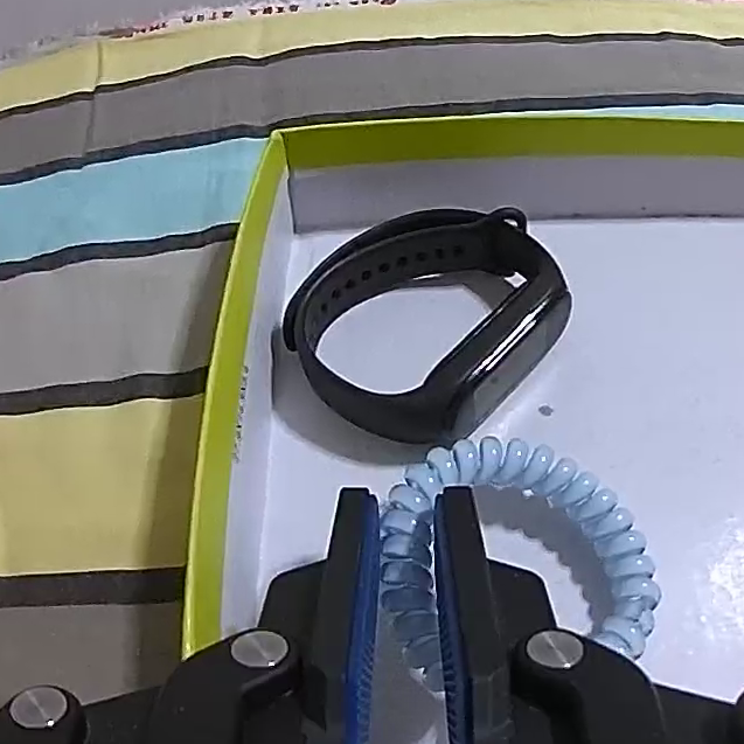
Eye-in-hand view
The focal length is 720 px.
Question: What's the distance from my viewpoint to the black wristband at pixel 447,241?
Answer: Its depth is about 0.178 m.

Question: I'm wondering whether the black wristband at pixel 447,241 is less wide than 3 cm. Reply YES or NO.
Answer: NO

